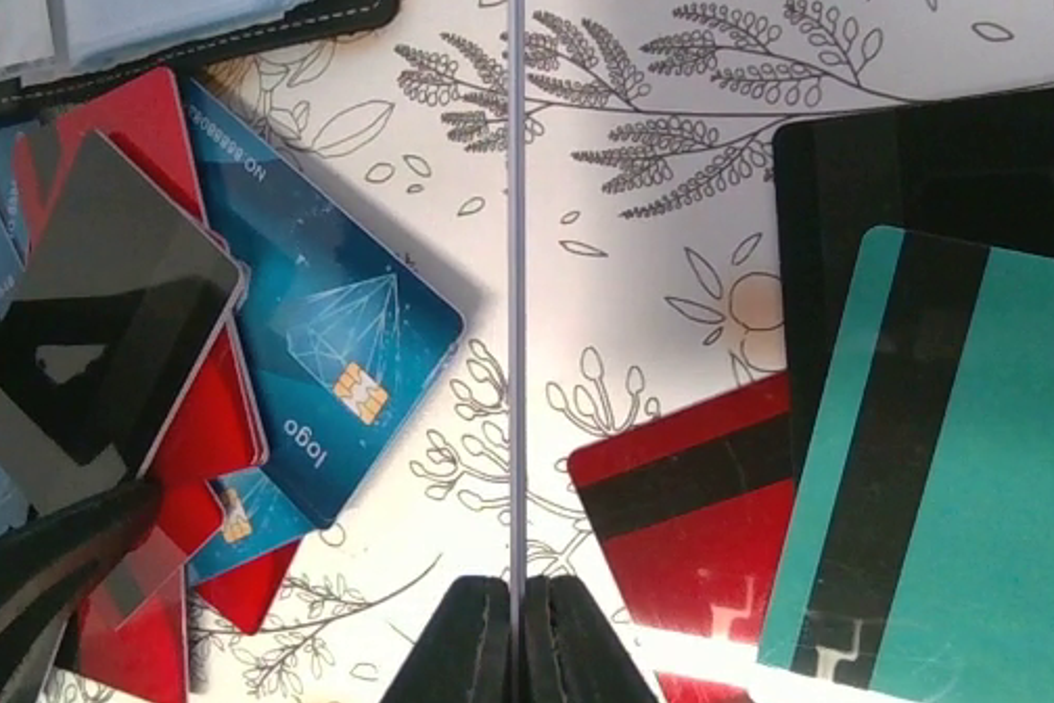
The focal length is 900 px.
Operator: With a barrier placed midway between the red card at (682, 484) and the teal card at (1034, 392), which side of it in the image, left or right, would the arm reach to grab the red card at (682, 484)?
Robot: Left.
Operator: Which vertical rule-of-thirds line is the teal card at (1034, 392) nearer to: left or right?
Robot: Right.
